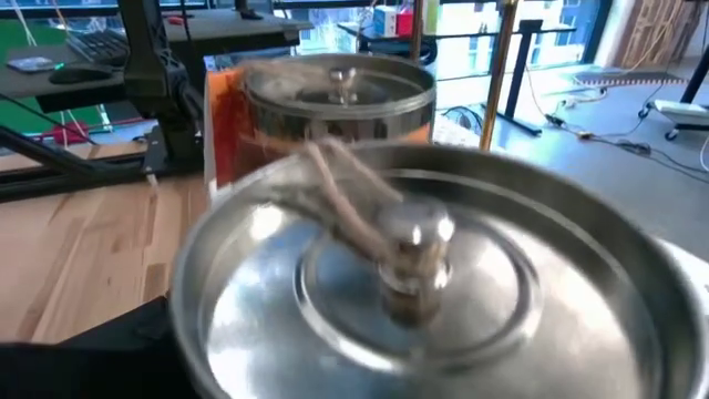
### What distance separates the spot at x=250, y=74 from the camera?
13.9 cm

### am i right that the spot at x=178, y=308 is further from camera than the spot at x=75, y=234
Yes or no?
no

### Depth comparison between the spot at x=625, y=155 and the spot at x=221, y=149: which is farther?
the spot at x=625, y=155

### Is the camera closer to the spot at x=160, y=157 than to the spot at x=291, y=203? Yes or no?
no

